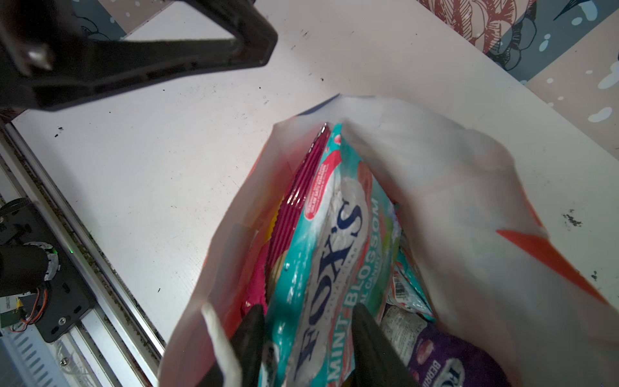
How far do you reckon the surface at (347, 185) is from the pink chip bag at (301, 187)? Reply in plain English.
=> It's about 2.4 centimetres.
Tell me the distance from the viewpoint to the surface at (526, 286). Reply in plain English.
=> Around 9.8 centimetres.
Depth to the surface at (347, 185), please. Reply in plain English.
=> 10.4 centimetres from the camera.
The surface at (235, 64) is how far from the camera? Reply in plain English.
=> 8.7 centimetres.
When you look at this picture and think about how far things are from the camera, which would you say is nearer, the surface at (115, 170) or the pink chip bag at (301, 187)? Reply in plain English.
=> The pink chip bag at (301, 187) is nearer.
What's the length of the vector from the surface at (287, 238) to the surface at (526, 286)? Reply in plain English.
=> Approximately 11.2 centimetres.
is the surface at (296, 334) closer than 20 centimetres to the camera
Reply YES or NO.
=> YES
